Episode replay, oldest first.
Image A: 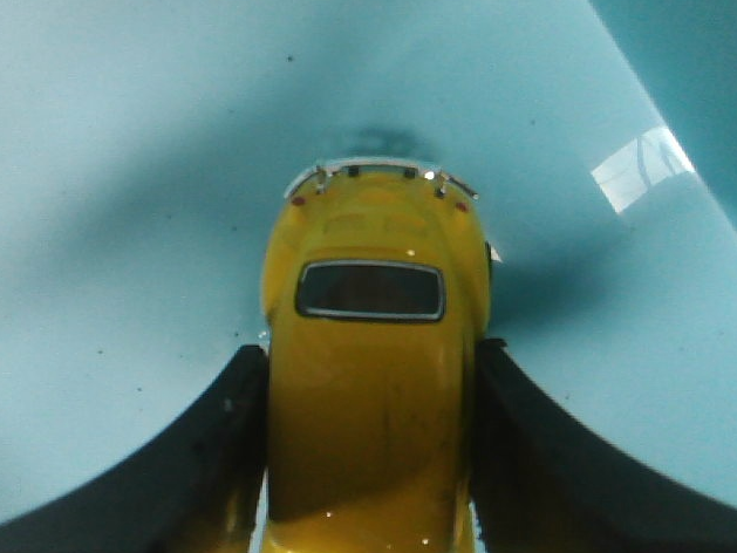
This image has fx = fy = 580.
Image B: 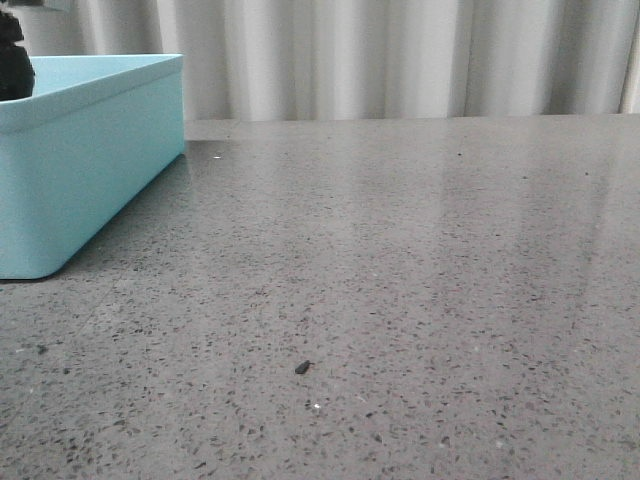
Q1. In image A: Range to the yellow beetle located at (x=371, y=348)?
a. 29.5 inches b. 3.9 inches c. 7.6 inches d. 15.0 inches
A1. b

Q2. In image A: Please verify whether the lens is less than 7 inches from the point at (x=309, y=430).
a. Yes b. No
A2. a

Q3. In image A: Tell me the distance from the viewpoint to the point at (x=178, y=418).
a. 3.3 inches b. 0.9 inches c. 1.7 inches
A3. a

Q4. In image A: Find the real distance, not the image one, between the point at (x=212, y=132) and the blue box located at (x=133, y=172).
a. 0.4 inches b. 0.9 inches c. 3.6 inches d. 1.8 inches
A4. b

